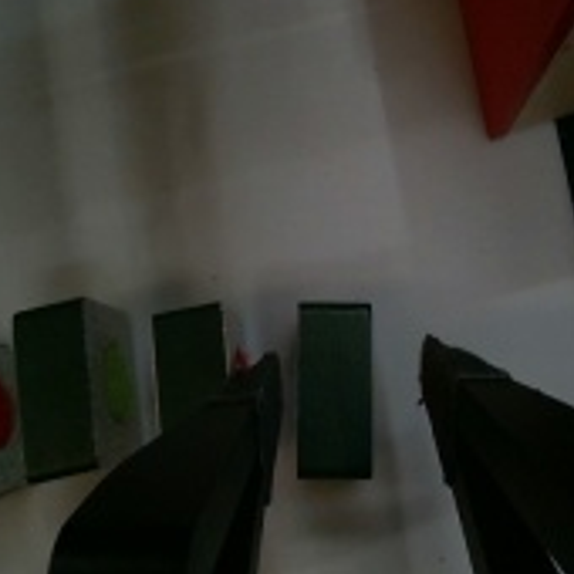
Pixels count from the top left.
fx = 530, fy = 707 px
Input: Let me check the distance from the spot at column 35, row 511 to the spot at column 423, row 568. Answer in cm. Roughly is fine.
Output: 13 cm
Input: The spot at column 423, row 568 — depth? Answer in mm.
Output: 170 mm
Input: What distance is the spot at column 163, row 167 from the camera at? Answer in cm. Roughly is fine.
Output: 19 cm
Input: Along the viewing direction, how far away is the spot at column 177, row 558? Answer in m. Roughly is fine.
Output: 0.07 m
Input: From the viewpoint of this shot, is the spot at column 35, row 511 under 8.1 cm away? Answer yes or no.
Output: No
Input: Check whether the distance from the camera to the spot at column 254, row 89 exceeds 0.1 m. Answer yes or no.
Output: Yes
